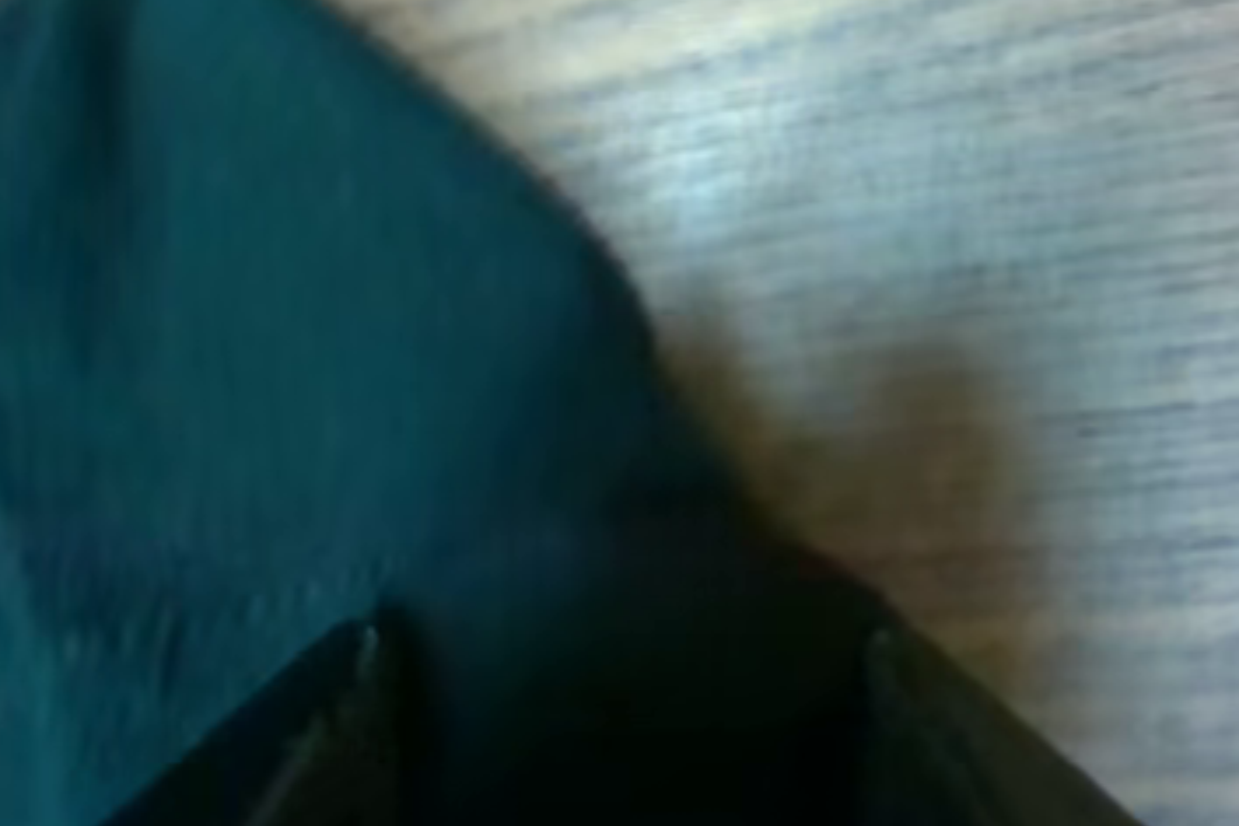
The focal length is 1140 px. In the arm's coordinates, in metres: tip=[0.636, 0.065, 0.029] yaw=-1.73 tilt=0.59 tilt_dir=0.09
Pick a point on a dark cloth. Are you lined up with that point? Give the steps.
Dark cloth: at (82, 362)
Where the gripper would land: (621, 679)
Gap right in the picture ≈ -0.060 m
Gap up in the picture ≈ 0.028 m
Picture right, in the arm's axes = (cos(yaw), sin(yaw)) = (cos(-1.73), sin(-1.73)) = (-0.159, -0.987)
Picture up, in the arm's axes = (-sin(yaw), cos(yaw)) = (0.987, -0.159)
Move = gap right × picture right + gap up × picture up = -0.060 × (-0.159, -0.987) + 0.028 × (0.987, -0.159) = (0.037, 0.055) m
Target = tip + move = (0.636, 0.065) + (0.037, 0.055) = (0.673, 0.120) m
Length of the move = √(0.037² + 0.055²) = 0.066 m
Lined up (within 0.02 m)? 0.066 ≥ 0.02, so no
